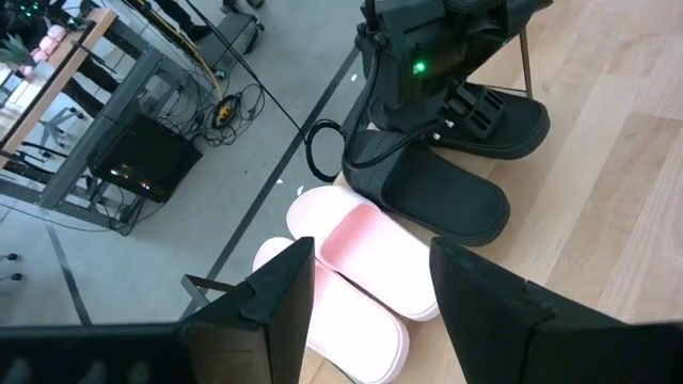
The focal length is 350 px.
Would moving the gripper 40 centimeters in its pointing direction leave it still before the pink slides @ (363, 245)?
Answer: no
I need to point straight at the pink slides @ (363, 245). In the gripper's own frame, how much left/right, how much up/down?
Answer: right: 1.1 centimeters / down: 14.1 centimeters
